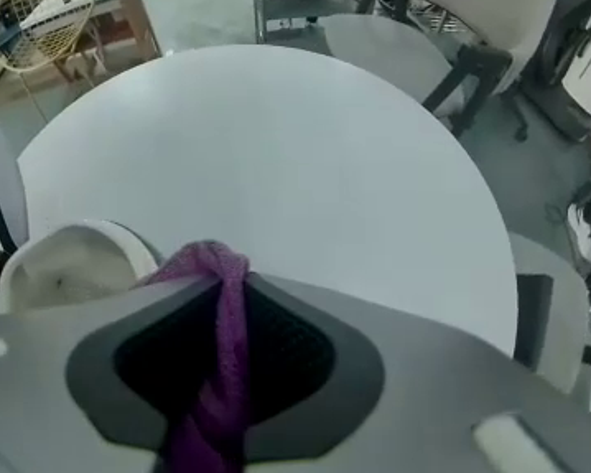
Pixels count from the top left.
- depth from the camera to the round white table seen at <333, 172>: 8 in
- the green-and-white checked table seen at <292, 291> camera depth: not in this picture
